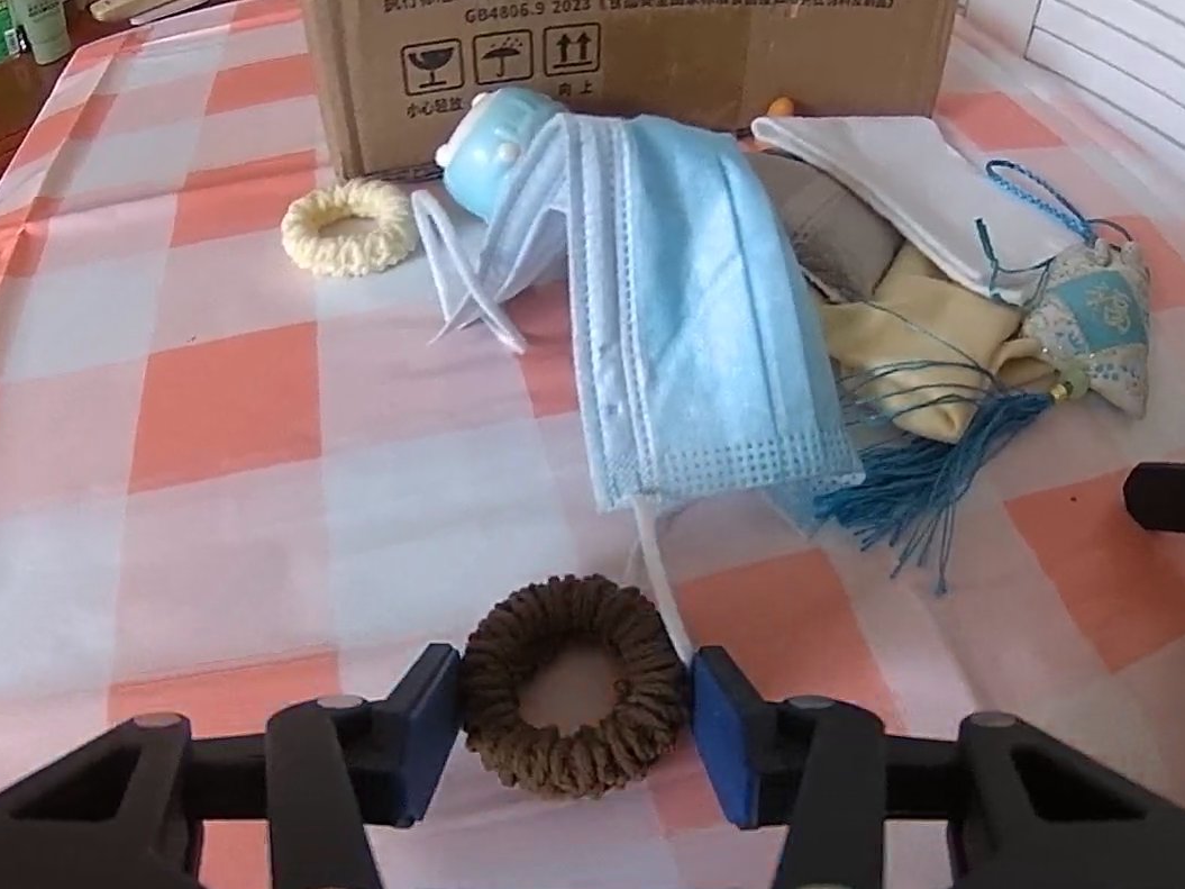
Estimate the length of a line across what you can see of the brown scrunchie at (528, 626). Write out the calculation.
True size ≈ 4.0 cm
Edges: (566, 577), (577, 797)
Size in pixels = √((577 − 566)² + (797 − 577)²) = 220 px
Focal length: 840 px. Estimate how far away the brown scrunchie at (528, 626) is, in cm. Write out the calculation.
Distance from the camera = focal length × true size ÷ size in pixels = 840 × 4.0 ÷ 220 = 15.3 cm
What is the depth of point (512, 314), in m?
0.241
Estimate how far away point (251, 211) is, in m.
0.278
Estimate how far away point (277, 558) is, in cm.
18.6
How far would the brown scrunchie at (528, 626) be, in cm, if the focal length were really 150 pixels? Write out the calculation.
Distance from the camera = focal length × true size ÷ size in pixels = 150 × 4.0 ÷ 220 = 2.7 cm
